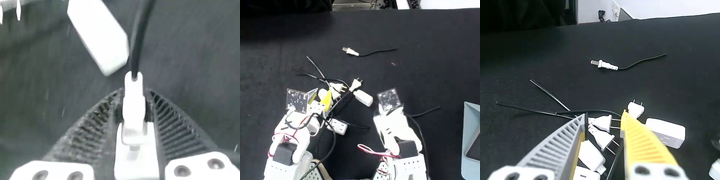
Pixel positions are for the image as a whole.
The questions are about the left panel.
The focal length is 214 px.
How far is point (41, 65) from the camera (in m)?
0.158
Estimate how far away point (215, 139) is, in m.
0.157
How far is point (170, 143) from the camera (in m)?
0.090
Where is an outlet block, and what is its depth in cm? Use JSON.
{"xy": [97, 39], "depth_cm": 14.2}
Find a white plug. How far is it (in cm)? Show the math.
Position in the image: (133, 105)
Edge pixels: (133, 81), (133, 146)
Size in the image = 146 - 81 = 65 px
Physical size ~ 3.6 cm
Depth = focal length * physical size / size in the image = 214 * 3.6 / 65 = 11.9 cm
